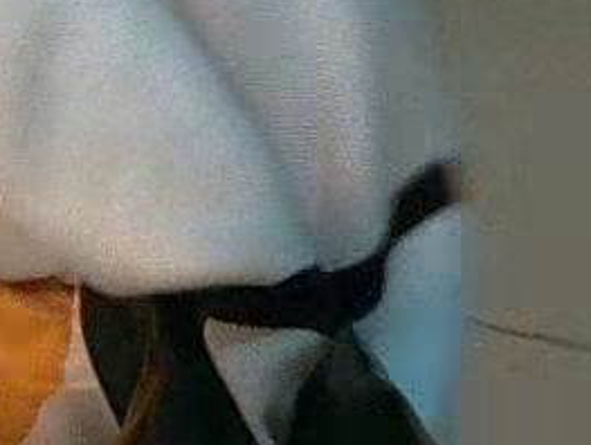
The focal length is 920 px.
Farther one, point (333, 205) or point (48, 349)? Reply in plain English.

point (48, 349)

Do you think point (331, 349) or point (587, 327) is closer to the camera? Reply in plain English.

Point (331, 349), it seems.

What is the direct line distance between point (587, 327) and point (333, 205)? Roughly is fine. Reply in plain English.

It comes to 66cm.

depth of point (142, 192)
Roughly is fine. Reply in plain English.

The depth is 7cm.

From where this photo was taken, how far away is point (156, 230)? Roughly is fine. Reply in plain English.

It's about 7cm away.

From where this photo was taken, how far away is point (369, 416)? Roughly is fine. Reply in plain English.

7cm, roughly.

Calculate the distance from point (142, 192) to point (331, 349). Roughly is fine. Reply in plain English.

2cm or so.

